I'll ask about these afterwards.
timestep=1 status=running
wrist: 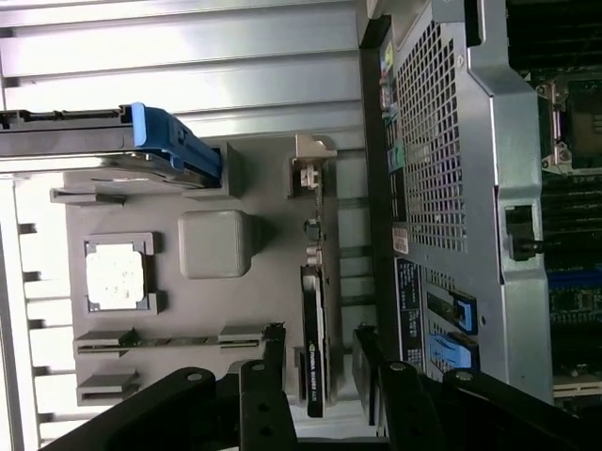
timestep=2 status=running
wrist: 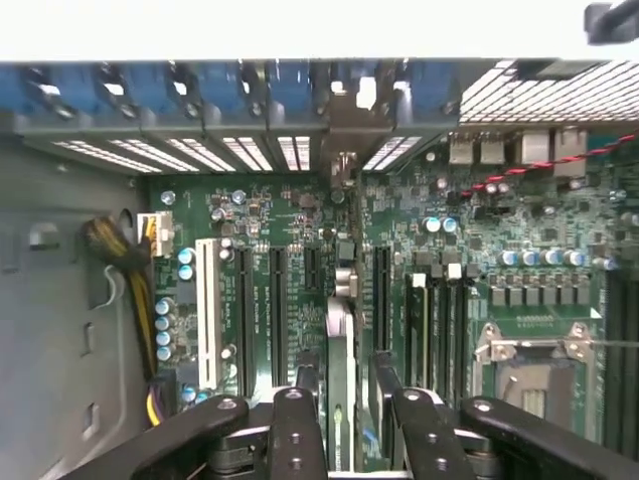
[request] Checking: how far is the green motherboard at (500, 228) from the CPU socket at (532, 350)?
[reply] 7.8 centimetres
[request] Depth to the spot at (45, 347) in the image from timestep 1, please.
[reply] 30.6 centimetres
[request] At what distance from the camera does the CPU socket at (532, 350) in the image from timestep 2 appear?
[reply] 24.2 centimetres
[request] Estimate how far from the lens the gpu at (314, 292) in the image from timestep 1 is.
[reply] 22.4 centimetres
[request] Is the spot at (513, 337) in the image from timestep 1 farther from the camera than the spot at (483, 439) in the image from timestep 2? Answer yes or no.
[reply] yes
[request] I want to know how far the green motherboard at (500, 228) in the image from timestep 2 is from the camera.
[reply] 24.1 centimetres
